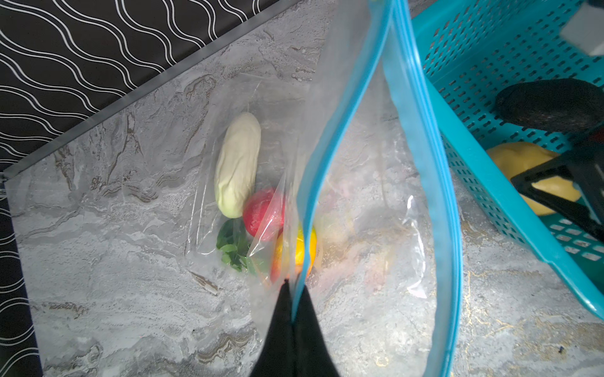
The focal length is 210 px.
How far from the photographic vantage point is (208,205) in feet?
1.001

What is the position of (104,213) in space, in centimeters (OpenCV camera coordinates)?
(-30.0, 5.5, 33.0)

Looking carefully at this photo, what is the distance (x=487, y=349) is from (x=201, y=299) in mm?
349

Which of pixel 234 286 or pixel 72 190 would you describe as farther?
pixel 72 190

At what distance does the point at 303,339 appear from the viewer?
0.215ft

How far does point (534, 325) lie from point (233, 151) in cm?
38.7

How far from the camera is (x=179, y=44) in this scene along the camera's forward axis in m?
0.342

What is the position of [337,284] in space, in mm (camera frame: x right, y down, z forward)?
(52, 128, 268)

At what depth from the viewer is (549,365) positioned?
22.6 centimetres

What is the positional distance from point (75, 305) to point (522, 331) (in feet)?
1.941

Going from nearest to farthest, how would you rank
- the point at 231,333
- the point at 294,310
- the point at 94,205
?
the point at 294,310 → the point at 231,333 → the point at 94,205

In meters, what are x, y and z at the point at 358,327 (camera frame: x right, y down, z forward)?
(0.076, 0.173, 0.258)

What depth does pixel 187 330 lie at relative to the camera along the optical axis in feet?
0.952

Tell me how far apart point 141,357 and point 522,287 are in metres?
0.490

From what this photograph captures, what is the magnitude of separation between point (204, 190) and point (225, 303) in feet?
0.488

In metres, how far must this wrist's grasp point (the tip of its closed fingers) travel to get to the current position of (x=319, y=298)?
0.201

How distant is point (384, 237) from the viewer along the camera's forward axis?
0.265 m

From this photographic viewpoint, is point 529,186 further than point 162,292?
No

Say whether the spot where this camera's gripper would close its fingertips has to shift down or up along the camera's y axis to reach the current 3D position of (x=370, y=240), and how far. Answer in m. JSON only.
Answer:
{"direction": "down", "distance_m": 0.025}

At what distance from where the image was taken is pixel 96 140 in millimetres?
347

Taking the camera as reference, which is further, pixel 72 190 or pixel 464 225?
pixel 72 190

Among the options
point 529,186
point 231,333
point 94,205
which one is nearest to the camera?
point 529,186

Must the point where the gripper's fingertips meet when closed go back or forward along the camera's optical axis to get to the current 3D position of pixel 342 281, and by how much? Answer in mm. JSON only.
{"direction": "forward", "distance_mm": 173}

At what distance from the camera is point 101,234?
0.327 m

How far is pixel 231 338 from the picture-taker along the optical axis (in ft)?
0.919

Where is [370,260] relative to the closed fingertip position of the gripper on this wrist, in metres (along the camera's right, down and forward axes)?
(0.093, 0.048, 0.171)

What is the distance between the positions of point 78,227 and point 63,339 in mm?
153
